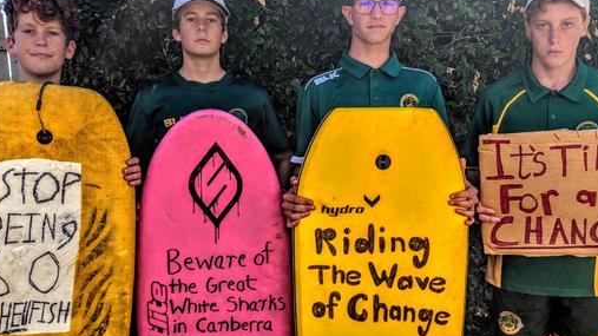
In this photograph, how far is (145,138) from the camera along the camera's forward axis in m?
2.10

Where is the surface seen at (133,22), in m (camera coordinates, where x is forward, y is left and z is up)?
(2.42, 0.75, 0.66)

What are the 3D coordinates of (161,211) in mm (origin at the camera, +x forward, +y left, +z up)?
(1999, 521, -165)

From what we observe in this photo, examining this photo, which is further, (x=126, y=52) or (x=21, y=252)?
(x=126, y=52)

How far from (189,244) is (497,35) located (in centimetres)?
176

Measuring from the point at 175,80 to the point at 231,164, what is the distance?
43cm

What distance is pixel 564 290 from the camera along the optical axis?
1846 mm

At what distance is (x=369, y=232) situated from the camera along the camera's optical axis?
1.94m

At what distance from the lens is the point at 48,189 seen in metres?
1.89

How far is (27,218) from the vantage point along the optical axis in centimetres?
188

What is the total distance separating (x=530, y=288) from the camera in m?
1.87

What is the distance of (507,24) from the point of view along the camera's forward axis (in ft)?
8.58

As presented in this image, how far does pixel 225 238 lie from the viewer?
6.60ft

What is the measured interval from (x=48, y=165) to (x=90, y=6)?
99 centimetres

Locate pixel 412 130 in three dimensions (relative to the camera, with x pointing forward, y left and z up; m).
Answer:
(1.93, -0.41, 0.14)

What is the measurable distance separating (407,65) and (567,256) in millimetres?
1139

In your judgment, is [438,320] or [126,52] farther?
[126,52]

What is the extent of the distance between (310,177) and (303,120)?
0.76 feet

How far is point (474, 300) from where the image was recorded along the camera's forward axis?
9.17ft

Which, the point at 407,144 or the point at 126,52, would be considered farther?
the point at 126,52

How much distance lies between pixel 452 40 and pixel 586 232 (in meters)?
1.18
